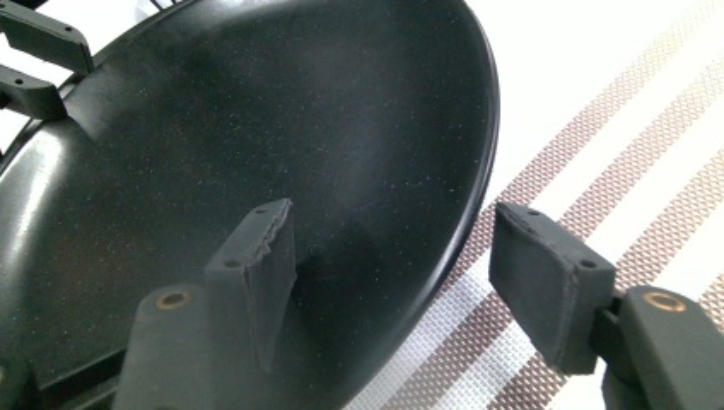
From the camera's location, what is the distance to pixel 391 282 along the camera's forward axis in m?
0.102

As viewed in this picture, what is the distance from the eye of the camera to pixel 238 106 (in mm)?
170

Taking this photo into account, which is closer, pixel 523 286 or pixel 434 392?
pixel 523 286

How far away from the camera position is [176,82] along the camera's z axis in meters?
0.193

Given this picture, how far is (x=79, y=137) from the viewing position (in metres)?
0.185

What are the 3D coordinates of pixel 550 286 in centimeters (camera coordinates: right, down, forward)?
(3.9, 1.7, 7.6)

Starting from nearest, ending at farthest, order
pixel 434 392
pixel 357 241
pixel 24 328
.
1. pixel 357 241
2. pixel 434 392
3. pixel 24 328

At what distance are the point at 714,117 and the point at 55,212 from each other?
0.280m

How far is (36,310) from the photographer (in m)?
0.149

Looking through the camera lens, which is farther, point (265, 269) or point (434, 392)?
point (434, 392)

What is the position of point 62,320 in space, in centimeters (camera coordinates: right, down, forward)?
(-11.7, 4.6, 14.5)

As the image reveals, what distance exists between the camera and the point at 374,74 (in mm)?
128

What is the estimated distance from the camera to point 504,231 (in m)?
0.093

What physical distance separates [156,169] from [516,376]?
170 millimetres

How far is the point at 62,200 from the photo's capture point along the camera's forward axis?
0.566 ft

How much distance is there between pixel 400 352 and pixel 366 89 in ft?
0.307

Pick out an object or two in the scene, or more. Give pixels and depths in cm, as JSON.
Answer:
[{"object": "striped placemat", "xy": [598, 154], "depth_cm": 14.6}]

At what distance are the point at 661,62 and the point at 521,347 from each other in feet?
0.444
